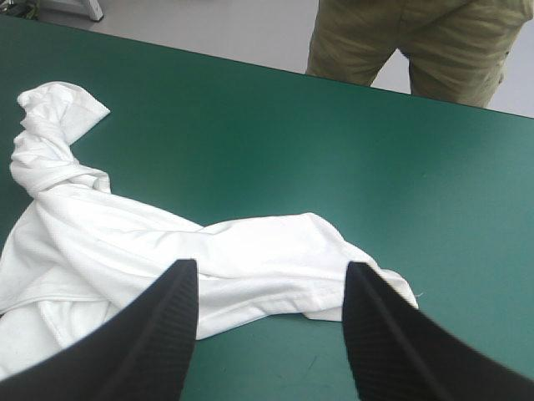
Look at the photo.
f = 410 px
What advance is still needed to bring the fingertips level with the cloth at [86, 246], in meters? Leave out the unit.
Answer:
0.312
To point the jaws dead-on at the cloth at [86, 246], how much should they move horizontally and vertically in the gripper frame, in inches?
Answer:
left by 8.1; down by 6.4
